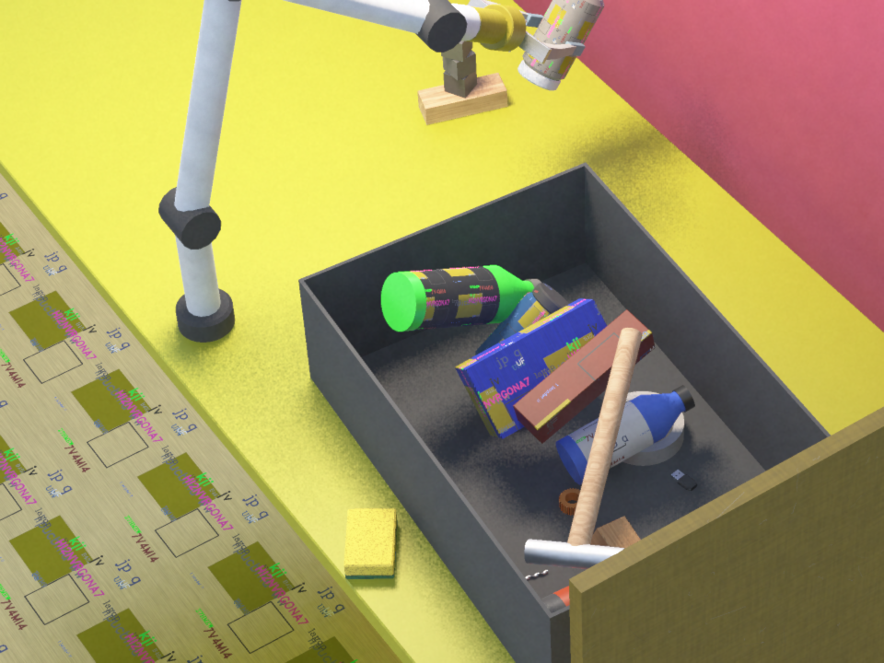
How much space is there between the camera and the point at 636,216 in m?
3.517

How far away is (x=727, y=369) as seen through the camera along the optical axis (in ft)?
10.430

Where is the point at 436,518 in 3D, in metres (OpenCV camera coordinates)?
(-0.006, 0.215, 3.079)

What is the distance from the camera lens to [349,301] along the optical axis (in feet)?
10.771

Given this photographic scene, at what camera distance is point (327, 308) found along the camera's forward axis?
10.734 ft

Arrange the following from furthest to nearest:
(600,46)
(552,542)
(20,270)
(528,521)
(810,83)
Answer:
1. (20,270)
2. (600,46)
3. (810,83)
4. (528,521)
5. (552,542)

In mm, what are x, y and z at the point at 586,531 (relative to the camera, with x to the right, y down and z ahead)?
(158, 220, 2950)

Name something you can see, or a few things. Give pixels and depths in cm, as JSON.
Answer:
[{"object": "gear", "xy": [567, 497], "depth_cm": 317.0}, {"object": "hammer", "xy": [594, 471], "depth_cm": 298.8}]

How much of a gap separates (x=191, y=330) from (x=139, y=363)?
121.1 cm

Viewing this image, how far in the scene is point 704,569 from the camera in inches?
100.70

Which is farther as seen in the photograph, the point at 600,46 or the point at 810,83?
the point at 600,46

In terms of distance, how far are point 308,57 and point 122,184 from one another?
349 mm

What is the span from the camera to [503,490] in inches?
125.66

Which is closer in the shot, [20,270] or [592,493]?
[592,493]

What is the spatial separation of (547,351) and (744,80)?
23.32 inches

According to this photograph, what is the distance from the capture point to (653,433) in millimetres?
3156

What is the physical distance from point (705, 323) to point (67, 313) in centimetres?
176.3

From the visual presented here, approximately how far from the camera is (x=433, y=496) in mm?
3058
